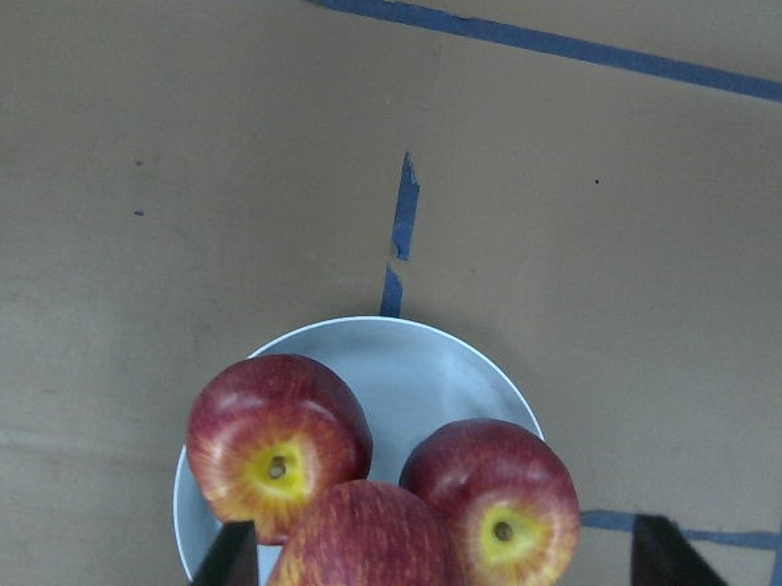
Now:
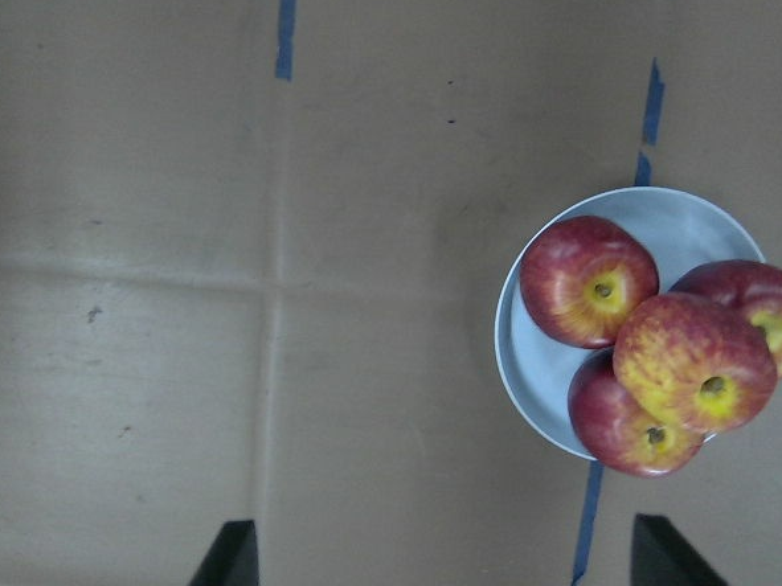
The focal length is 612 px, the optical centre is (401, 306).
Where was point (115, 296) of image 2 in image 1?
out of view
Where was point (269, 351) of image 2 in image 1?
out of view
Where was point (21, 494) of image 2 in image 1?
out of view
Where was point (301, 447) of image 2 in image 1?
out of view
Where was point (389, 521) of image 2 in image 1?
out of view
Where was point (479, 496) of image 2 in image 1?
out of view
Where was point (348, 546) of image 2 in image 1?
out of view
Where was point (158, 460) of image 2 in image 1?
out of view
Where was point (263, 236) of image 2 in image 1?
out of view
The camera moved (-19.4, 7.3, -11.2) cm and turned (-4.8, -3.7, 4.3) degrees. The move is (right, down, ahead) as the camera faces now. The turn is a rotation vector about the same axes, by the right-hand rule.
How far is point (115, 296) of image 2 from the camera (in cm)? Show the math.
In image 1: out of view, so can't triangulate
Depth ≈ 40.4 cm
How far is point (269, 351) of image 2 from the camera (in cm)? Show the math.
In image 1: out of view, so can't triangulate
Depth ≈ 41.2 cm
